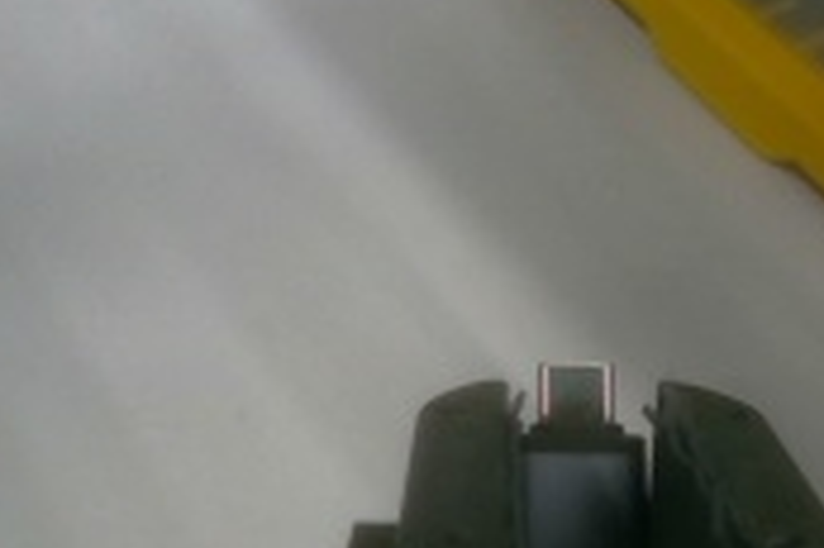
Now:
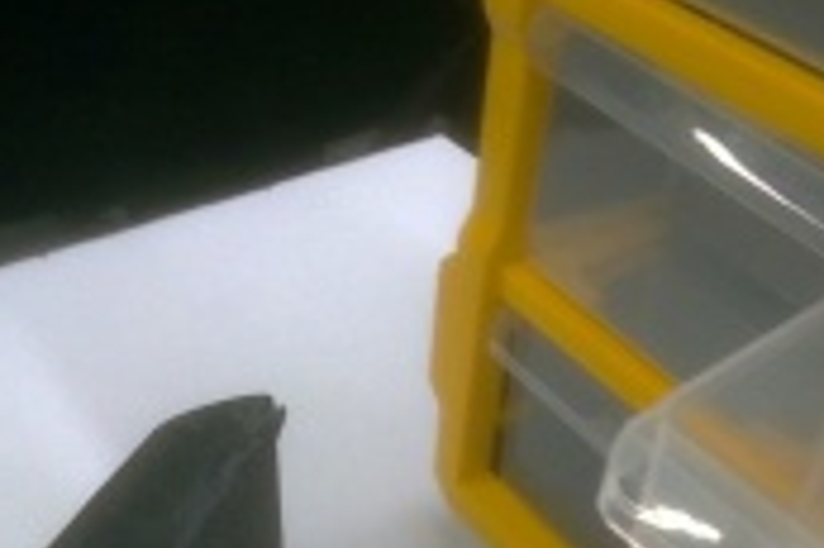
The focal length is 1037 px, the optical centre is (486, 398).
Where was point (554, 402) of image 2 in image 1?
out of view
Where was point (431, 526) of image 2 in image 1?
out of view
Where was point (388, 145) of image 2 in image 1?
out of view
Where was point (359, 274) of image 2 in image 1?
out of view
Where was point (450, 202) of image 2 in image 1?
out of view
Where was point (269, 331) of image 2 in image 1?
out of view
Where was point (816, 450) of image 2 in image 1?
out of view
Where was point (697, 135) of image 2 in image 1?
out of view
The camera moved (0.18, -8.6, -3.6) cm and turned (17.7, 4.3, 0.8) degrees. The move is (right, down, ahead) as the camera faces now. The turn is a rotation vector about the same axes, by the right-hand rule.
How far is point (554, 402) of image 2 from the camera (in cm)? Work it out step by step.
Match in image 1: out of view, so can't triangulate
Depth by eye ≈ 31.8 cm
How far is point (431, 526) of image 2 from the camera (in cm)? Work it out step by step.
Match in image 1: out of view, so can't triangulate
Depth by eye ≈ 39.7 cm
